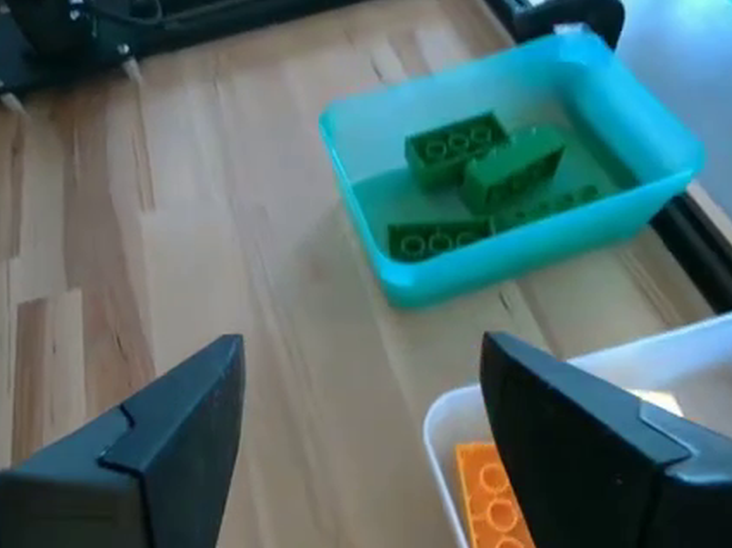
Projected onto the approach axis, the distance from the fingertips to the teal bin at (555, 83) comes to 31.2 cm.
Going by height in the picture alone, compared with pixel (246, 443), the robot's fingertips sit higher.
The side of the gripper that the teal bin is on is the right.
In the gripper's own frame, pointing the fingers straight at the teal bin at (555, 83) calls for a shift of 15.6 cm right and 3.5 cm up.
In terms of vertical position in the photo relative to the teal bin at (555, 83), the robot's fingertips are further down.
